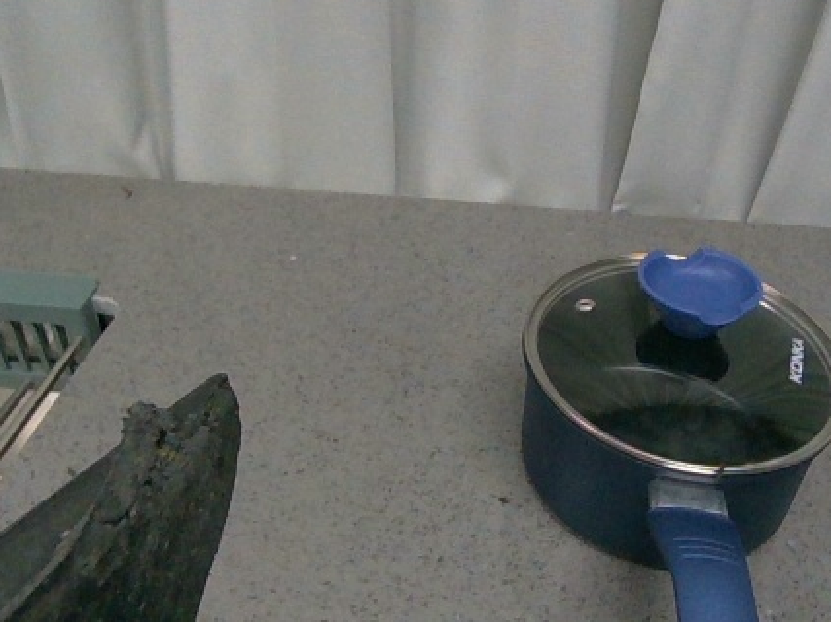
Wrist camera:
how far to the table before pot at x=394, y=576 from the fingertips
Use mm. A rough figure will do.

316 mm

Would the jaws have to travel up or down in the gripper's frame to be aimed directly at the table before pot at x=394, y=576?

down

